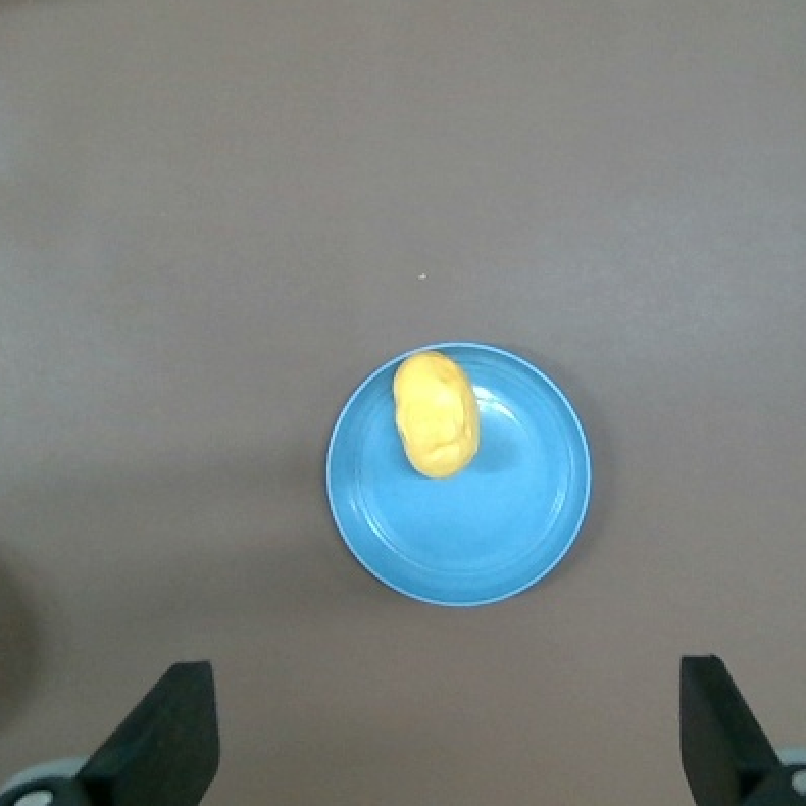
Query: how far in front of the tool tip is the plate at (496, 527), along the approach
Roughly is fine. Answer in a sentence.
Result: It's 433 mm.
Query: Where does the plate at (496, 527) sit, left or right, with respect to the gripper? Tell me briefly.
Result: Going by the photo, right.
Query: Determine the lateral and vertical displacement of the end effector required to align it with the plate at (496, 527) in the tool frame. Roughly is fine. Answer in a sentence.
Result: Shift 12 mm to the right and 100 mm down.
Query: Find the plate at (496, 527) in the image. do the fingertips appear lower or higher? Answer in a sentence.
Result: The fingertips are lower in the image.
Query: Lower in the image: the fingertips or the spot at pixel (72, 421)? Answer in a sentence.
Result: In the image, the fingertips appear lower than the spot at pixel (72, 421).
